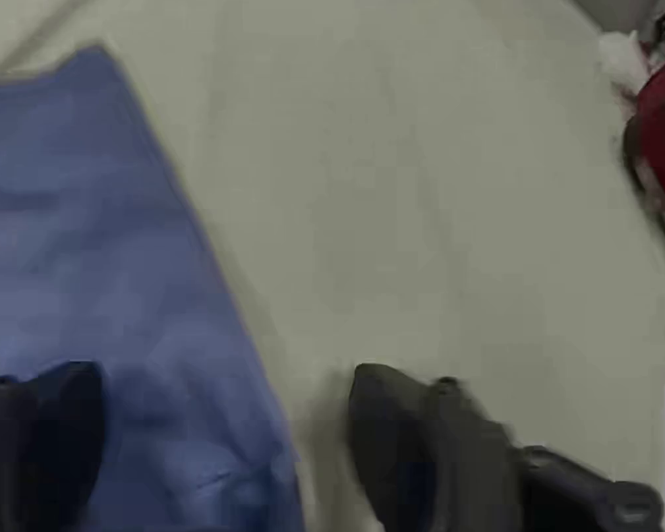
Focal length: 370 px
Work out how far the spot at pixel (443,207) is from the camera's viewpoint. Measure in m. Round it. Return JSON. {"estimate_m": 0.16}
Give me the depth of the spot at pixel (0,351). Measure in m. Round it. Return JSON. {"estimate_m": 0.09}
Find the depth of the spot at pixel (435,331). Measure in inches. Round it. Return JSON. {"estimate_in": 5}
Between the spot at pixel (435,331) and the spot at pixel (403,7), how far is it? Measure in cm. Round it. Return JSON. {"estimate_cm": 23}
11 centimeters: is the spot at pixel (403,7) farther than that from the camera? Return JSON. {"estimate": true}
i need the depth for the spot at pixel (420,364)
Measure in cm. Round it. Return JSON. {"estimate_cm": 13}
